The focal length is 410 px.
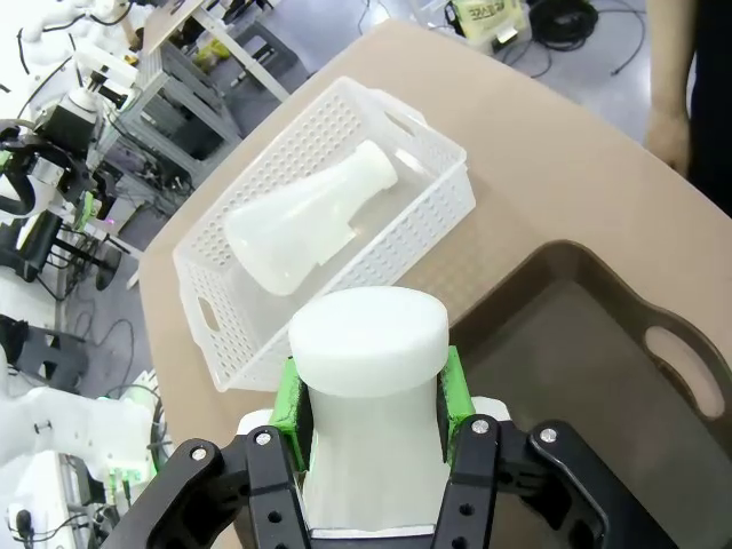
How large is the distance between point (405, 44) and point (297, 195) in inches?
12.21

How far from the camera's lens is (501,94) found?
1.304 ft

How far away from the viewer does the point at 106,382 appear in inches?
75.91

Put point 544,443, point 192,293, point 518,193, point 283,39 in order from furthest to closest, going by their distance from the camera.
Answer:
point 283,39
point 192,293
point 518,193
point 544,443

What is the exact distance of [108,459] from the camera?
56.6 centimetres

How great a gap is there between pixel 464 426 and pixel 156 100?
8.581ft

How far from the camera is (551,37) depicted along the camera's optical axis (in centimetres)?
140.8

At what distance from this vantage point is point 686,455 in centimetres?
20.3

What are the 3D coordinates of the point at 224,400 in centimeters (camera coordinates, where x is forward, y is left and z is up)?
(42.4, 15.6, -12.7)

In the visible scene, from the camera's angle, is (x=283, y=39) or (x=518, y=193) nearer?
(x=518, y=193)

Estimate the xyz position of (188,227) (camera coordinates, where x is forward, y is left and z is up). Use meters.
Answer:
(0.594, 0.276, 0.090)

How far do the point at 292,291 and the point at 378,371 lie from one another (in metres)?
0.295

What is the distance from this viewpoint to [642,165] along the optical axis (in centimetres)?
29.7

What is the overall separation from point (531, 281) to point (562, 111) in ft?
0.637

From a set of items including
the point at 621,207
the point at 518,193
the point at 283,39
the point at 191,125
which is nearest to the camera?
the point at 621,207

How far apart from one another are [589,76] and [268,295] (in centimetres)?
152.9

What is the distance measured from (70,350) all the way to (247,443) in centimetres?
267.1

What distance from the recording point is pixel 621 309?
25.4cm

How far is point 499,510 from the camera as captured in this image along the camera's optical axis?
0.255 metres

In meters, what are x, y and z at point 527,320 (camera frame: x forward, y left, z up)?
(0.297, -0.121, -0.027)

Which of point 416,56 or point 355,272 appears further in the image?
point 416,56

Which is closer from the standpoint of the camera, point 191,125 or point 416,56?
point 416,56

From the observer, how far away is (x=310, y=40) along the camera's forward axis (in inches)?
90.49
